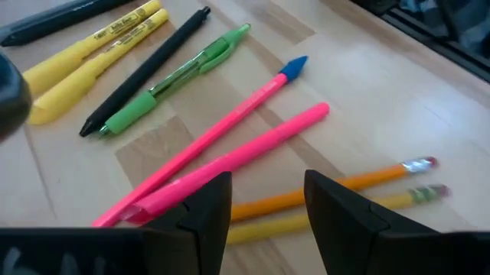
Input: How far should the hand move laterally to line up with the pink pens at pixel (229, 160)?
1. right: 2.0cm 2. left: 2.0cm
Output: 2
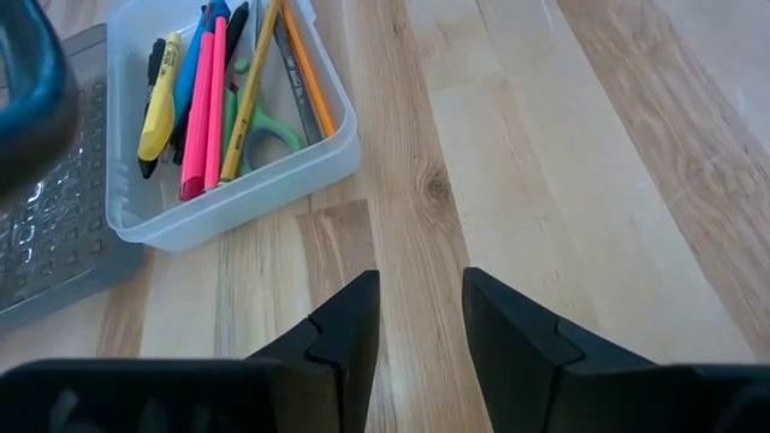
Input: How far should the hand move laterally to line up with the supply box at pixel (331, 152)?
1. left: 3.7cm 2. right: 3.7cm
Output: 1
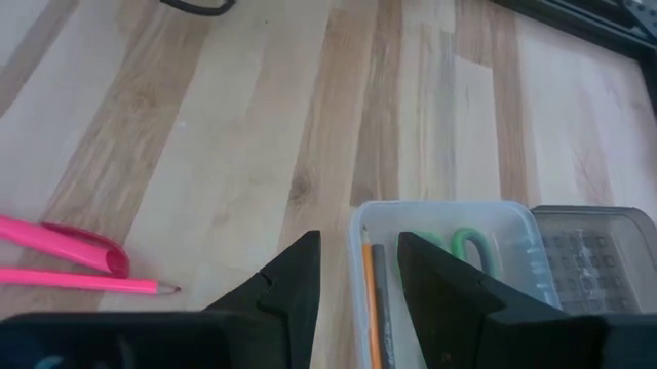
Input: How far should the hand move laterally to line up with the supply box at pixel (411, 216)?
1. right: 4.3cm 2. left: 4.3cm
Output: 1
